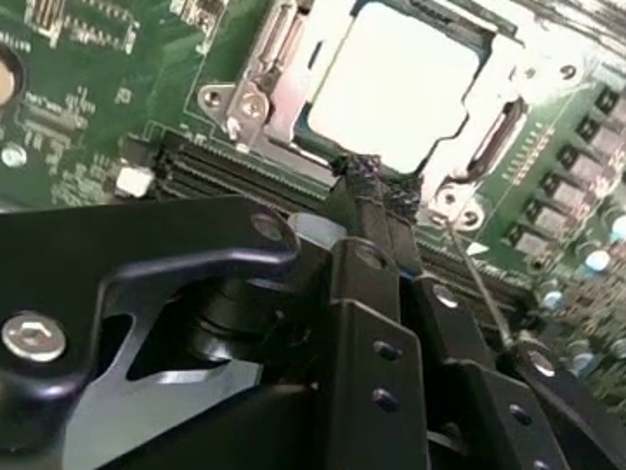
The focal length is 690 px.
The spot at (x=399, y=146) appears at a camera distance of 21.4 centimeters.
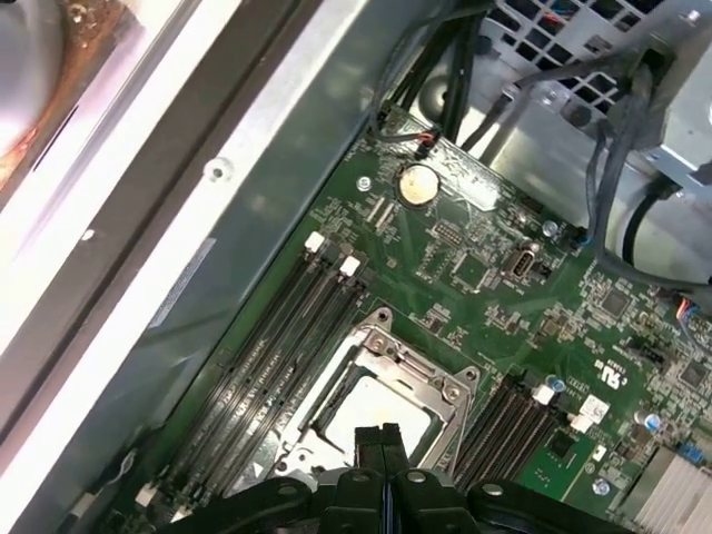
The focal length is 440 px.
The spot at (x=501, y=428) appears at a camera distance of 22.6 centimeters.
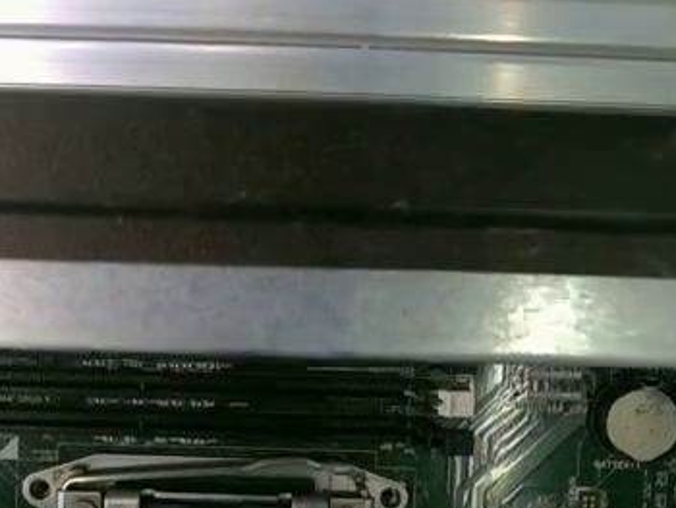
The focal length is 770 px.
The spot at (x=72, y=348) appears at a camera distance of 5.3 centimeters.
